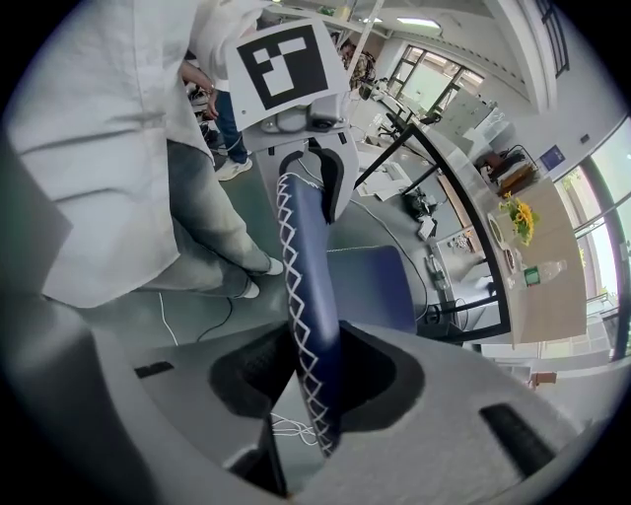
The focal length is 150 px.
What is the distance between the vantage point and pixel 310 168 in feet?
4.095

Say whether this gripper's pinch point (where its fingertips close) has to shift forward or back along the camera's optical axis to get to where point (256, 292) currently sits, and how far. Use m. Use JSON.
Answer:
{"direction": "forward", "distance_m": 0.700}

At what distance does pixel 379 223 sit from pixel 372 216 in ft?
0.271

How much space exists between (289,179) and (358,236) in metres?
1.054

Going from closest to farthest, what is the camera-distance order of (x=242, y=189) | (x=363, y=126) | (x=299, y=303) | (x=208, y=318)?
(x=299, y=303) → (x=208, y=318) → (x=242, y=189) → (x=363, y=126)

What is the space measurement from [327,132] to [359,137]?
2.783 metres

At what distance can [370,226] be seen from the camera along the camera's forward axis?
116.8cm

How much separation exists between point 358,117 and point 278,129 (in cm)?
330.8

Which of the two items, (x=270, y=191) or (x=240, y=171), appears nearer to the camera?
(x=270, y=191)

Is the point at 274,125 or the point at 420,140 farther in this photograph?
the point at 420,140

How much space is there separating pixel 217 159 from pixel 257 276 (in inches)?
39.80

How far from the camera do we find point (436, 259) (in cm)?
115.6

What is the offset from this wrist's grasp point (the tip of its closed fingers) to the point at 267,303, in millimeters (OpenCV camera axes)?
(-275, 266, 710)

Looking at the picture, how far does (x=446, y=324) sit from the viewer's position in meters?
0.738

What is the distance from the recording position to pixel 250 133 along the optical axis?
11.4 cm

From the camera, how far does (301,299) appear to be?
0.082 meters

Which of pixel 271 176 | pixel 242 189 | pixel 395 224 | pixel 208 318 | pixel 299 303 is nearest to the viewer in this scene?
pixel 299 303

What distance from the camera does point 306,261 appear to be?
91mm

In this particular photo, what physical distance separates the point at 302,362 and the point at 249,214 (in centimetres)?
104.3

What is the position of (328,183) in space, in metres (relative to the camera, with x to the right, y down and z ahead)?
(0.017, -0.085, 0.188)

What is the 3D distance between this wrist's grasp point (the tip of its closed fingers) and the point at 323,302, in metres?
0.034

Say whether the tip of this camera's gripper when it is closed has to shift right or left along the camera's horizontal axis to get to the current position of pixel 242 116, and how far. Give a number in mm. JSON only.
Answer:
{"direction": "left", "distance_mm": 50}

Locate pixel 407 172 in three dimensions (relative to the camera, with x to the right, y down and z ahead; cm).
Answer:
(127.9, -106.7, 176.8)

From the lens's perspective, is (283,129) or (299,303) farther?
(283,129)

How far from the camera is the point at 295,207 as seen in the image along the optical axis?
0.340 ft

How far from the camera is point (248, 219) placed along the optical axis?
0.954 metres

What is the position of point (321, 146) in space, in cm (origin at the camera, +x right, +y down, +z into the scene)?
(0.6, -10.5, 13.6)
